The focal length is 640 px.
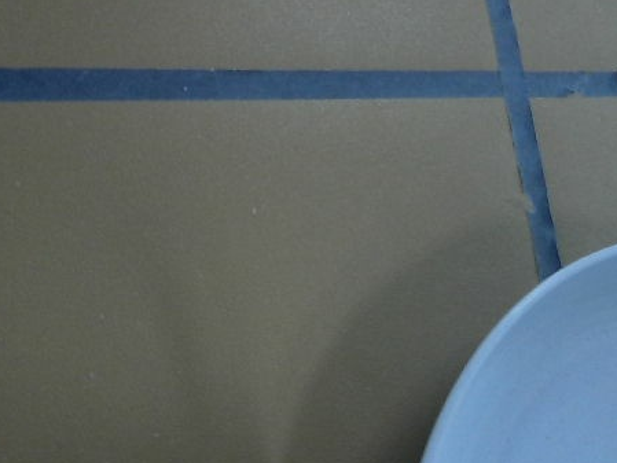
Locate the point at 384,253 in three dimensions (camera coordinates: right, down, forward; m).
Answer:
(0.024, 0.007, 0.198)

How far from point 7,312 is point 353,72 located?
0.406 feet

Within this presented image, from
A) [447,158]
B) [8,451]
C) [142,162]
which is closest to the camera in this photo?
[8,451]

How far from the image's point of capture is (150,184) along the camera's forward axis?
0.611 ft

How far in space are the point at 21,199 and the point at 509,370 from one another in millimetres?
143

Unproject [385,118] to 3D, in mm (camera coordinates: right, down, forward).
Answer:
(25, -37, 209)

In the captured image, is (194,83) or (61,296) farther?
(194,83)

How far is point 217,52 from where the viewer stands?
0.200m

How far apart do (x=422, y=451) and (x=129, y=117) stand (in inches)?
5.11

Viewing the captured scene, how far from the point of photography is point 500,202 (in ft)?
0.697

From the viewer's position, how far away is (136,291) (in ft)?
0.586

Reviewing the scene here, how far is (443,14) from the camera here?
0.223 metres

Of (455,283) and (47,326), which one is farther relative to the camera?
(455,283)

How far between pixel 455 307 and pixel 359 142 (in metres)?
0.061

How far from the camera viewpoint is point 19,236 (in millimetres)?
175

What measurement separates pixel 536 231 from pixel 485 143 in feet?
0.114

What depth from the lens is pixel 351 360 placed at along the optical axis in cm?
18.8

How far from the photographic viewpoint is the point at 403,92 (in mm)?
213

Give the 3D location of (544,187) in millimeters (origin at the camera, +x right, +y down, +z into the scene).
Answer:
(82, -15, 218)

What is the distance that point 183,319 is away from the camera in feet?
0.590

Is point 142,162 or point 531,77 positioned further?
point 531,77

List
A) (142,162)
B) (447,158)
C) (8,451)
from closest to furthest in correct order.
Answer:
(8,451), (142,162), (447,158)

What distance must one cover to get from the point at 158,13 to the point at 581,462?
187 millimetres
